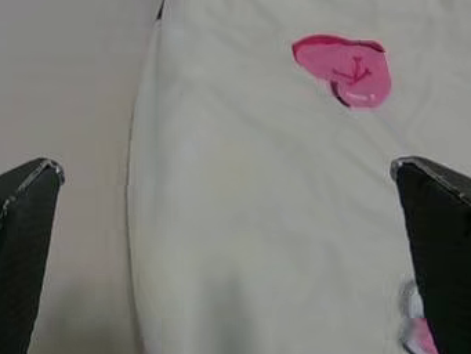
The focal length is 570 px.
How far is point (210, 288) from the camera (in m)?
0.28
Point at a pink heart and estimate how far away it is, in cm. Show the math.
Pixel: (354, 67)
Opposite edges: (300, 64), (390, 79)
Apparent size = sqrt((390 - 300)^2 + (79 - 64)^2) = 91 px
True size ≈ 6.2 cm
Depth = focal length * true size / apparent size = 570 * 6.2 / 91 = 38.8 cm
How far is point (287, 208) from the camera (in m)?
0.31
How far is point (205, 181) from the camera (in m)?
0.32
